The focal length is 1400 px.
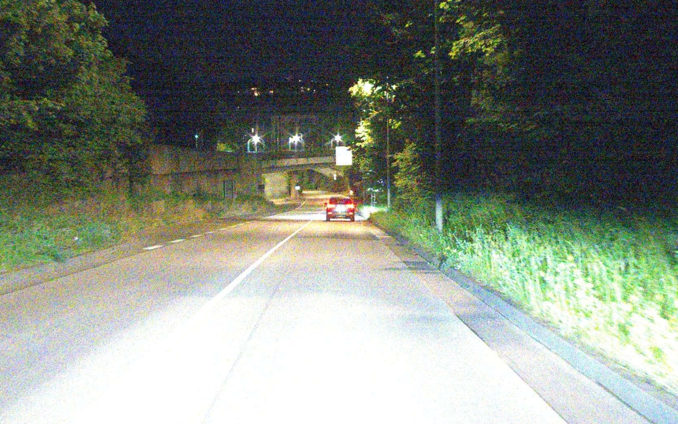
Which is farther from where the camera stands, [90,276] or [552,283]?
[90,276]

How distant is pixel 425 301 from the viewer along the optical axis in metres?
19.7

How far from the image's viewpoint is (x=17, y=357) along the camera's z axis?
1309cm

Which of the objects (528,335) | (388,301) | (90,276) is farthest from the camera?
(90,276)

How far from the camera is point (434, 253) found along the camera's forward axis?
33566mm

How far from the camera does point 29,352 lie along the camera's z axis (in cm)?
1350

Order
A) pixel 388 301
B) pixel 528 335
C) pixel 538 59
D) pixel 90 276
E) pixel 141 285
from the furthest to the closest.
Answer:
pixel 538 59, pixel 90 276, pixel 141 285, pixel 388 301, pixel 528 335

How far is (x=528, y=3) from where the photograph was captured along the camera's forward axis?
93.5 feet

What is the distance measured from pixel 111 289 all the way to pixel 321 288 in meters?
3.31

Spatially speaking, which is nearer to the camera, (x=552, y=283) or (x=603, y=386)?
(x=603, y=386)

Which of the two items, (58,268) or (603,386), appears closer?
(603,386)

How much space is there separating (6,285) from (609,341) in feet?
42.9

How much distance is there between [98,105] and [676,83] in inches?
840

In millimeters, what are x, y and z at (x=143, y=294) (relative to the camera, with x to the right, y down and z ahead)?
(-2909, 1219, 20896)

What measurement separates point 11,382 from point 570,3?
14.5 m

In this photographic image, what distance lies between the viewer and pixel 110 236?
3347 centimetres

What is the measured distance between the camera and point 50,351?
1357 cm

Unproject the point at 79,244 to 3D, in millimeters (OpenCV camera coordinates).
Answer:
(-5531, 695, 29864)

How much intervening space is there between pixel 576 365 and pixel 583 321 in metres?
0.84

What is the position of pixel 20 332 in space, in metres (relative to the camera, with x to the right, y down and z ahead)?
(-3.47, 1.30, 15.29)

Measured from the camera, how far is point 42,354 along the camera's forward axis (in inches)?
520

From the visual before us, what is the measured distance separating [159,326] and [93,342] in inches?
70.2

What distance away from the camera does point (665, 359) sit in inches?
393
